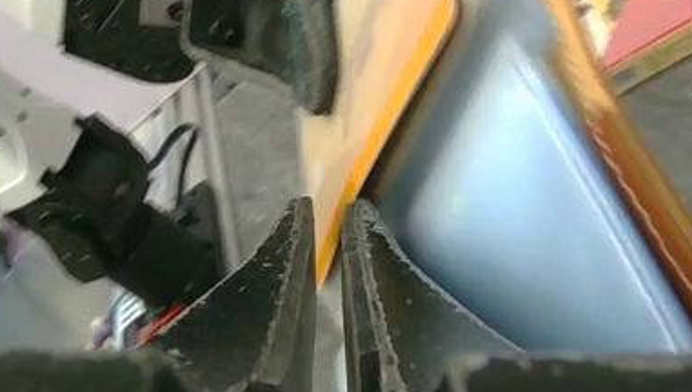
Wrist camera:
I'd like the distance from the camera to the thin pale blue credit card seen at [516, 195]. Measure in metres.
0.120

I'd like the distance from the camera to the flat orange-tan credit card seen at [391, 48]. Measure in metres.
0.143

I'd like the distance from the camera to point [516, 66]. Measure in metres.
0.117

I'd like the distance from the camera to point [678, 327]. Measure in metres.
0.102

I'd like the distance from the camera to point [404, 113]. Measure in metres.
0.140

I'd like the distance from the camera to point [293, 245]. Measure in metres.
0.116

